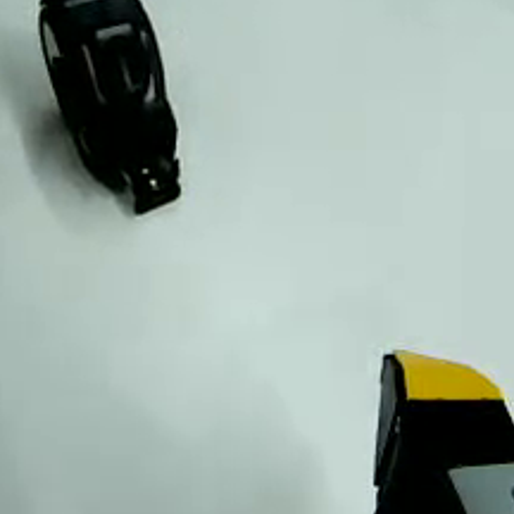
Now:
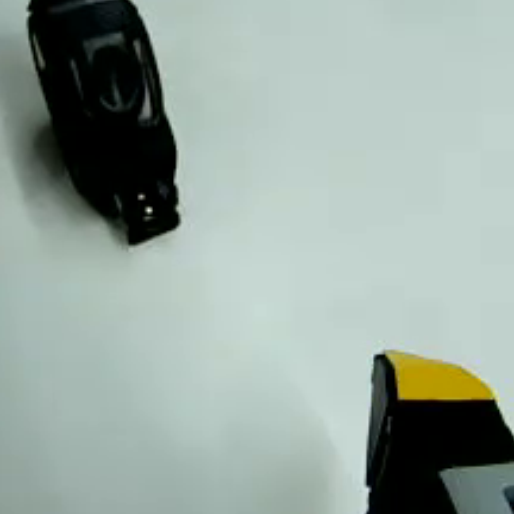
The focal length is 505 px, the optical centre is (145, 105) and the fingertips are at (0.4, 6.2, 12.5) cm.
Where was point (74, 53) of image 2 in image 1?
[89, 43]
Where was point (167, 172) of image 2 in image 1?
[168, 147]
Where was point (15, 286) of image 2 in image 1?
[28, 262]
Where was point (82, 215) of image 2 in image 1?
[90, 191]
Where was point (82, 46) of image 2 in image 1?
[95, 36]
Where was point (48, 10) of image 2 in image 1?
[64, 4]
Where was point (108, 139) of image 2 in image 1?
[115, 120]
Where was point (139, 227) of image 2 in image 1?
[145, 197]
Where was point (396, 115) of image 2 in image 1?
[374, 101]
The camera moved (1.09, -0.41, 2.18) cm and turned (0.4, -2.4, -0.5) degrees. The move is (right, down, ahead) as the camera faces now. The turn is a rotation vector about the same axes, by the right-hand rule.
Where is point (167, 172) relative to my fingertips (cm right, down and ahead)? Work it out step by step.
Same point in image 1: (168, 147)
Lens distortion: small
With the camera's turn undone = (168, 147) rotated by (-0.4, 2.4, 0.5) degrees = (189, 151)
Parallax in x = 189 − 167 = 22 px
Pixels from centre = 189 − 145 = 44 px
Depth = (focal length × move right − pixels from centre × move ahead) / parallax = (505 × 1.09 − 44 × 2.18) / 22 = (550.45 − 95.92) / 22 = 454.53 / 22 = 20.7 cm
Right of the camera = (x − centre x) × depth / focal length = (167 − 145) × 20.7 / 505 = 0.9 cm
Down from the camera = (y − centre y) × depth / focal length = (172 − 105) × 20.7 / 505 = 2.7 cm
From the fingertips = (right, down, depth) − fingertips = (0.9, 2.7, 20.7) − (0.4, 6.2, 12.5) = (0.5, -3.5, 8.2) cm
Would the fingertips close on that exact spot? no
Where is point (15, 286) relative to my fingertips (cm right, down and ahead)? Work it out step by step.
Same point in image 1: (28, 262)
Lens distortion: too large to triangulate
Estimated depth ≈ 19.5 cm
Right of the camera ≈ -5.4 cm
Down from the camera ≈ 7.5 cm
From the fingertips = (right, down, depth) − fingertips = (-5.4, 7.5, 19.5) − (0.4, 6.2, 12.5) = (-5.8, 1.3, 7.0) cm
Would the fingertips close on that exact spot? no
